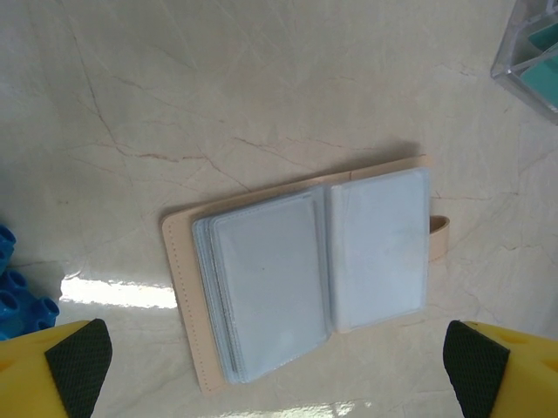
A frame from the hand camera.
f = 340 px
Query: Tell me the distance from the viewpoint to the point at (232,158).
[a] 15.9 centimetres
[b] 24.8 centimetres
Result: a
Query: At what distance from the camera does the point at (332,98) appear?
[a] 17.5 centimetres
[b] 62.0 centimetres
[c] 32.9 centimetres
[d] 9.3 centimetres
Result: a
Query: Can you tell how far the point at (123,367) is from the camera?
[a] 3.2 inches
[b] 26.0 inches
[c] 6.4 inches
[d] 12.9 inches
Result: c
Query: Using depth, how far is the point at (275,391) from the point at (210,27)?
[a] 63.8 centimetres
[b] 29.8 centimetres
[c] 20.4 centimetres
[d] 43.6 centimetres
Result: c
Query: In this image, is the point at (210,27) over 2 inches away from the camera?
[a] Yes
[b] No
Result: a
